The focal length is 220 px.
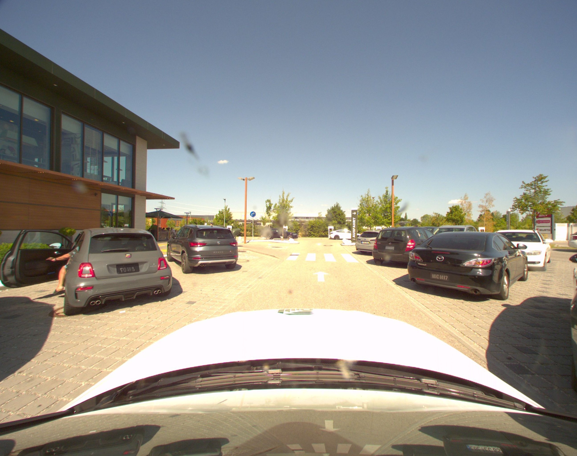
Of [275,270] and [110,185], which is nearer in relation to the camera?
[275,270]

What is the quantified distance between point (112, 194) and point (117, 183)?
87 cm

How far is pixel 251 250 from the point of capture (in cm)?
1394

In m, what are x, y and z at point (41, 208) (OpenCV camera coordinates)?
(-13.58, -0.98, 11.67)

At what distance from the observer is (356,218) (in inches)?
739

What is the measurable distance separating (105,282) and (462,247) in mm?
7303

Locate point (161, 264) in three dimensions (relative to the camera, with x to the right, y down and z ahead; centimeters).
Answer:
(-276, 78, 453)

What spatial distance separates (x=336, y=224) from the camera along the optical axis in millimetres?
36924

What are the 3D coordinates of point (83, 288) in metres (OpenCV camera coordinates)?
(-3.48, 1.02, 3.60)

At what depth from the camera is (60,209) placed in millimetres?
12520

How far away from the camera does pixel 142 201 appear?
1835 cm

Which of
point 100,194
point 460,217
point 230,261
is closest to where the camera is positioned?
point 230,261

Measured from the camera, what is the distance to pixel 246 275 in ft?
23.2

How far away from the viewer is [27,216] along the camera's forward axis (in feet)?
36.4

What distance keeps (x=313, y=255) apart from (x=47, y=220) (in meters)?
14.9

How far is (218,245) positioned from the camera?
7218 millimetres

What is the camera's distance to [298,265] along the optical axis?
911 centimetres

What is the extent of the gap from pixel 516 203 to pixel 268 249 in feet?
79.0

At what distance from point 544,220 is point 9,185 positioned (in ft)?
164

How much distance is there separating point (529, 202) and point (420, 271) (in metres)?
22.4

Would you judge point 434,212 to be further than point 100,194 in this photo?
Yes

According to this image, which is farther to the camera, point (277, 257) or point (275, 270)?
point (277, 257)

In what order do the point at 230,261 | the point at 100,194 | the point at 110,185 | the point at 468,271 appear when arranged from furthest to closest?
the point at 100,194
the point at 110,185
the point at 230,261
the point at 468,271
